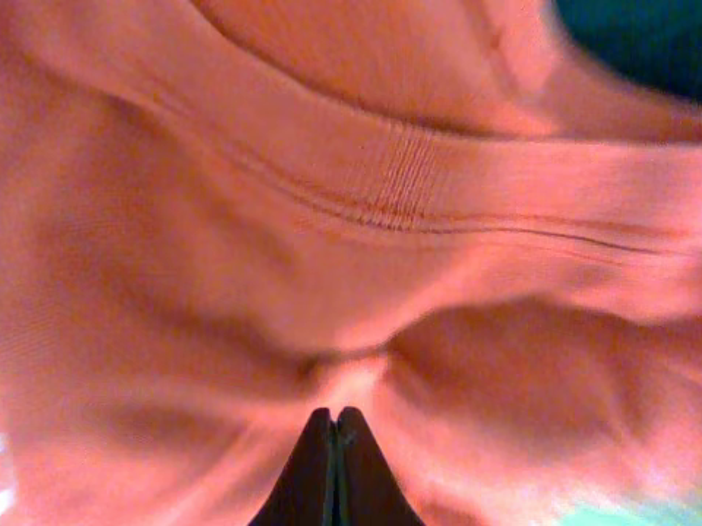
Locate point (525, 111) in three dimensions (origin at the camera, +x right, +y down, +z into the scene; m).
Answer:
(0.054, -0.047, 0.148)

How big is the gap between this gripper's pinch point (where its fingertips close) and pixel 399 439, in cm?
7.7

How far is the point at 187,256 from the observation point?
16.2cm

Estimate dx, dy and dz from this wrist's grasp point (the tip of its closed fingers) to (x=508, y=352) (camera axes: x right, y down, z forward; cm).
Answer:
(5.6, -0.4, 6.5)

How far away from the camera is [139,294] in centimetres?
16.2

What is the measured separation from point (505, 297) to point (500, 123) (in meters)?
0.057

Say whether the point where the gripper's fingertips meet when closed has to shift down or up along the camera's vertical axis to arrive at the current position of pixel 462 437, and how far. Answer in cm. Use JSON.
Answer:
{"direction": "down", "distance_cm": 2.5}

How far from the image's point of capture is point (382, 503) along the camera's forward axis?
0.059 m

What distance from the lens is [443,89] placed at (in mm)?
146

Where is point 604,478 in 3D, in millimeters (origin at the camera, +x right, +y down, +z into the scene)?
(85, 72, 160)

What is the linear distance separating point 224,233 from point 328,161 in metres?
0.043

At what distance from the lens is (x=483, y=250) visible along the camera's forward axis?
15.6cm

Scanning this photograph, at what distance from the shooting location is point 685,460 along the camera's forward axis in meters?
0.157

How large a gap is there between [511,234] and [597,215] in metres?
0.027

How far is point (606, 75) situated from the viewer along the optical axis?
0.146 m

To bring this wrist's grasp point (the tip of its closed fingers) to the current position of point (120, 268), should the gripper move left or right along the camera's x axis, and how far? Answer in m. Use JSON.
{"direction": "left", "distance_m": 0.076}

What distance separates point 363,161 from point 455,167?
0.096ft

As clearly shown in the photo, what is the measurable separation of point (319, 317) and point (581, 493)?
0.351 ft

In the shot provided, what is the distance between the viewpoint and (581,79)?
0.476 ft

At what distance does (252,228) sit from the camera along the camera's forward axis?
0.161m

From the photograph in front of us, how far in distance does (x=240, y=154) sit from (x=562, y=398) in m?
0.134

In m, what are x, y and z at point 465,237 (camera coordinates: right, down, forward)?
(0.037, -0.008, 0.155)
